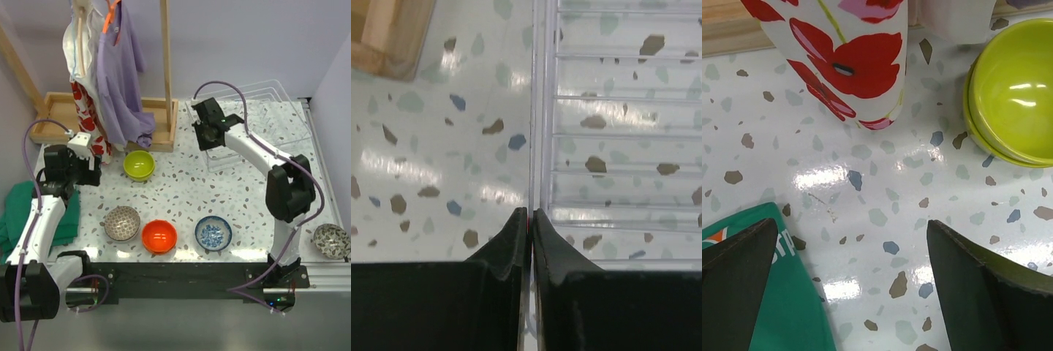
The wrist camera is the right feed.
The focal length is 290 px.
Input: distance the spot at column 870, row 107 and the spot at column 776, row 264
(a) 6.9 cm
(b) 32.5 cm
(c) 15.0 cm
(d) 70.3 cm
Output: (c)
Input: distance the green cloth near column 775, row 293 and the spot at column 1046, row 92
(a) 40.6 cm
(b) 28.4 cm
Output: (b)
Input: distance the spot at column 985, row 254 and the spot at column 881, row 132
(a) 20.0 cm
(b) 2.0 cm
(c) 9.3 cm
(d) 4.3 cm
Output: (a)
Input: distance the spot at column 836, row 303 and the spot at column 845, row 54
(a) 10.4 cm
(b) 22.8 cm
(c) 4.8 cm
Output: (b)
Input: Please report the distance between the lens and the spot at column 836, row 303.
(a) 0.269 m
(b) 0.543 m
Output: (a)
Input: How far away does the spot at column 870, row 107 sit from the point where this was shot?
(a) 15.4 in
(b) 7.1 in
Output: (b)
